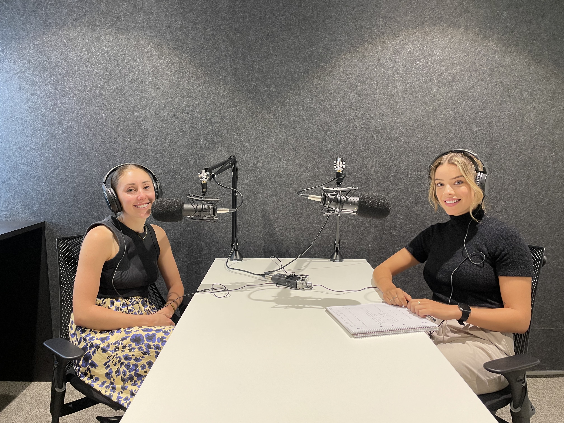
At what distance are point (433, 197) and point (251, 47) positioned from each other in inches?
46.7

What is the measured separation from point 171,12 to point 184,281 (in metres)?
1.40

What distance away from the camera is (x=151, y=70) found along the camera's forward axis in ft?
6.67

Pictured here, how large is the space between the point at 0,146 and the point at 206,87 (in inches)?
43.8

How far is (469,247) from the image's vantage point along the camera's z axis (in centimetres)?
140

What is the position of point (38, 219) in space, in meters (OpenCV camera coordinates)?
(-1.29, 0.04, 2.10)

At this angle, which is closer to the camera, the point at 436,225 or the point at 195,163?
the point at 436,225

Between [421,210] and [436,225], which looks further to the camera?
[421,210]

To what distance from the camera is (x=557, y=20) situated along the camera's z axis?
1979mm

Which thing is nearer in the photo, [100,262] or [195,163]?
[100,262]

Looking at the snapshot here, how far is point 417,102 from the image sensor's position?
2049 mm

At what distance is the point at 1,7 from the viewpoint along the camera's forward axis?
77.7 inches

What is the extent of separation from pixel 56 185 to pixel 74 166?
138 mm

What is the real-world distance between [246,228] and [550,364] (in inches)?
73.2

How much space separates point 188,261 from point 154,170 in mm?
521

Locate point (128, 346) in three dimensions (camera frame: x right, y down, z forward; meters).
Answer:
(-0.50, 0.44, 1.29)

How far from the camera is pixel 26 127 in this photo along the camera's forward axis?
2.04 metres

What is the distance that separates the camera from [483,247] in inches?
54.0

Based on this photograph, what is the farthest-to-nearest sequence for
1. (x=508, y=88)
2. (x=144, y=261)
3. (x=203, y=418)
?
(x=508, y=88)
(x=144, y=261)
(x=203, y=418)

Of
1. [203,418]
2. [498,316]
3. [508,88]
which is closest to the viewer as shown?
[203,418]

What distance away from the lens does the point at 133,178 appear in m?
1.54

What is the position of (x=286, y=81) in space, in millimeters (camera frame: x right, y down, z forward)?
(21, -675, 2043)

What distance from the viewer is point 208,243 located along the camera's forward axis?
214 centimetres
